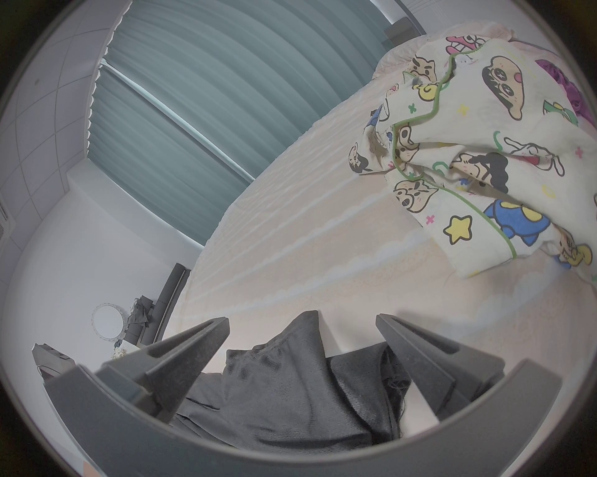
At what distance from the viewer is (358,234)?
0.17m

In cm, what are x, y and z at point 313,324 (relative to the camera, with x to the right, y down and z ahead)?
(1.4, 7.6, 13.2)

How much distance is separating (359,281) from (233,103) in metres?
1.57

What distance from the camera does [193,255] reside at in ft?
7.25

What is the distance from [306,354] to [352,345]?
0.121 ft

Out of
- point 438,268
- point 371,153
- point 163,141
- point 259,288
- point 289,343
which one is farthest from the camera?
point 163,141

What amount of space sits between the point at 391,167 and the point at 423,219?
93 millimetres

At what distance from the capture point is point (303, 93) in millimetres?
978

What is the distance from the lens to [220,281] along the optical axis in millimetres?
420

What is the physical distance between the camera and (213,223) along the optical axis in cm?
203.7

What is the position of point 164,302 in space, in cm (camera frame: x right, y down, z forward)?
(-166.8, 79.9, 158.2)

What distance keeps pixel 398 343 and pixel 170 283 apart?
8.157ft

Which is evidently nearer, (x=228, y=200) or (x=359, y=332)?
(x=359, y=332)

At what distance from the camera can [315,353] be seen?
0.11 m

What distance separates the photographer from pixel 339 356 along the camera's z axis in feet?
0.33

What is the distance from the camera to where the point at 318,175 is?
13.32 inches

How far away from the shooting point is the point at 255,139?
1272mm

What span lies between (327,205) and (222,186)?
1722mm

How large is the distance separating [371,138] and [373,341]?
21.0 cm

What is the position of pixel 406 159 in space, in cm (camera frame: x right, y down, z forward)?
(10.5, -7.6, 12.7)

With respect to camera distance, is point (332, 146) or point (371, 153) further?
point (332, 146)

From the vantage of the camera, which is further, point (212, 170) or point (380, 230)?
point (212, 170)

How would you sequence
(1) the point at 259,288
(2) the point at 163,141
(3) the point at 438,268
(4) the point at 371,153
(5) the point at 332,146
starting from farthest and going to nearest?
(2) the point at 163,141, (5) the point at 332,146, (1) the point at 259,288, (4) the point at 371,153, (3) the point at 438,268
